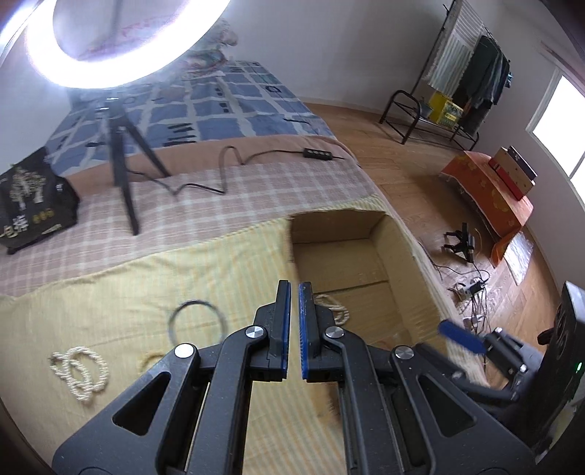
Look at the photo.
| larger camera distance the point at (x=176, y=189) or the point at (x=129, y=354) | the point at (x=176, y=189) |
| estimated depth of the point at (x=381, y=155) | 130.6 cm |
| dist the point at (x=176, y=189) to the point at (x=381, y=155) | 129.4 cm |
| the point at (x=267, y=320) vs the point at (x=403, y=149) nearer | the point at (x=267, y=320) |
| the point at (x=311, y=332) ↔ the point at (x=129, y=354) distance | 24.9 cm |
| real distance the point at (x=226, y=158) to the point at (x=403, y=149) | 150.6 cm |
